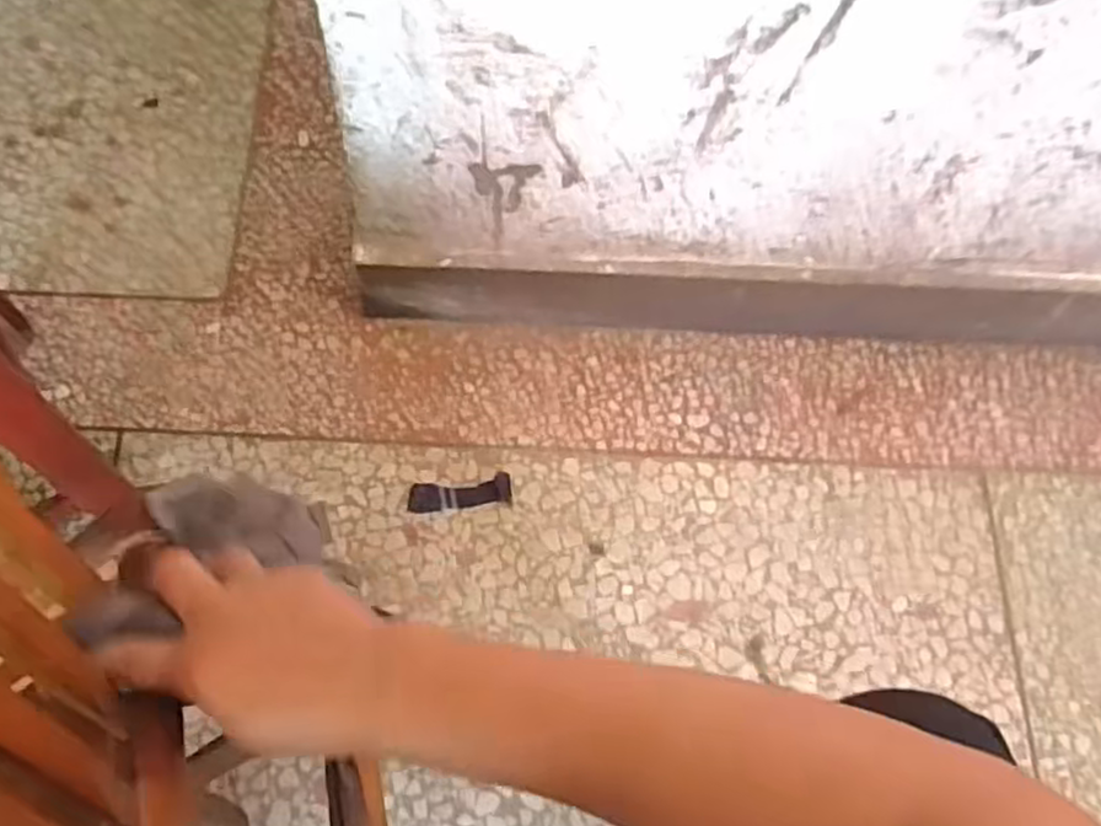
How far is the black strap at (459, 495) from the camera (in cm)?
88.2
